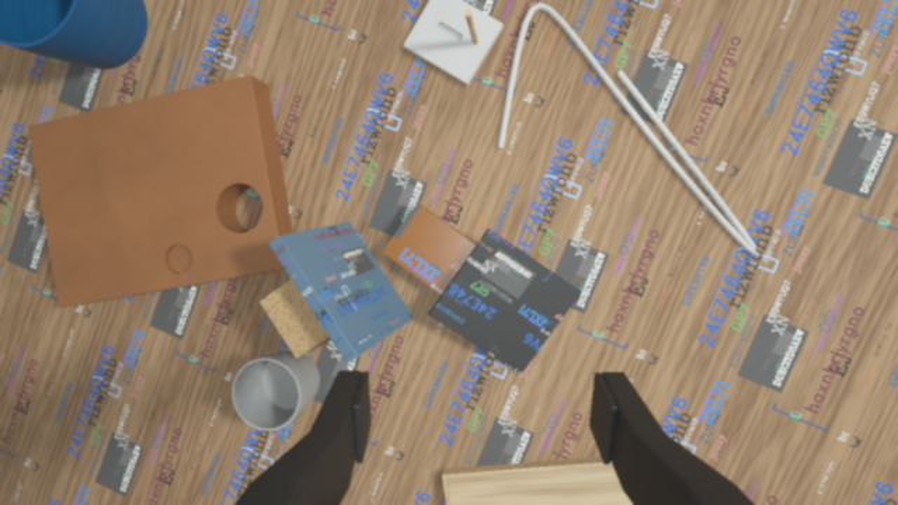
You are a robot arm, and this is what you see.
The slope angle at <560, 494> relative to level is 0 deg.
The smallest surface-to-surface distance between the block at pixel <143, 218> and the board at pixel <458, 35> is 4.9 inches.
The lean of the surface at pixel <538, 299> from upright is 74 deg.
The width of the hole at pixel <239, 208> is 1.6 inches.
